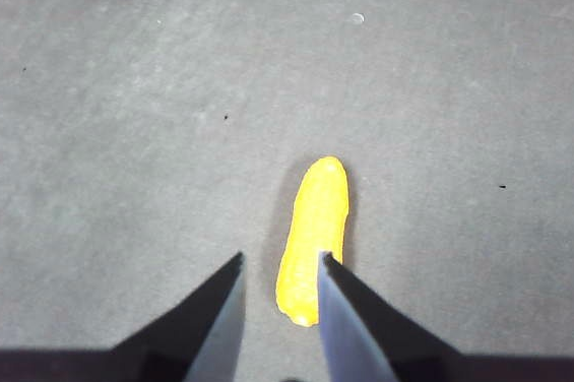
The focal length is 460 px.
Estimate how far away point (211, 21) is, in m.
0.485
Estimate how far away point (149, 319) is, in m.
0.337
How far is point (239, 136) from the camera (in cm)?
41.4
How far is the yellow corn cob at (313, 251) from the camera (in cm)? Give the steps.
True size ≈ 13.1 cm
Endpoints: (297, 324), (334, 157)
Apparent size = √((334 − 297)² + (324 − 157)²) = 171 px
Depth = focal length × true size ÷ apparent size = 460 × 13.1 ÷ 171 = 35.2 cm
